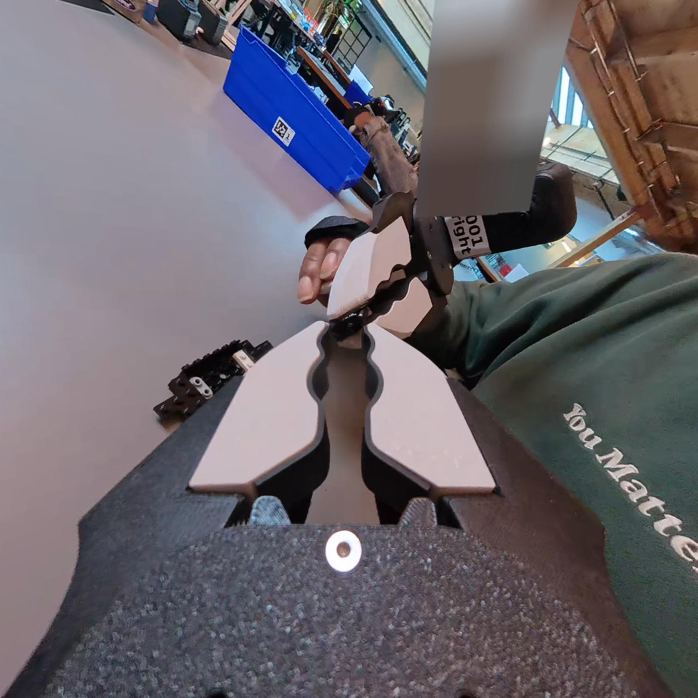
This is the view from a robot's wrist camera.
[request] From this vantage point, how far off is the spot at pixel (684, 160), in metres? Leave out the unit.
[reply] 3.829
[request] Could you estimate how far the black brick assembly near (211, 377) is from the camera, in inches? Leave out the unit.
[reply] 7.3
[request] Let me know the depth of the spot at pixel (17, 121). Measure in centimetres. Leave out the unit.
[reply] 19.7
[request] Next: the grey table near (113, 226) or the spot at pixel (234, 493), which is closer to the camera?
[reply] spot at pixel (234, 493)
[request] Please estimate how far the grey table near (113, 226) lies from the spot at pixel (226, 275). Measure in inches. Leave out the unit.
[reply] 3.1
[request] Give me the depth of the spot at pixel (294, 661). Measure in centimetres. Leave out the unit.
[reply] 3.8
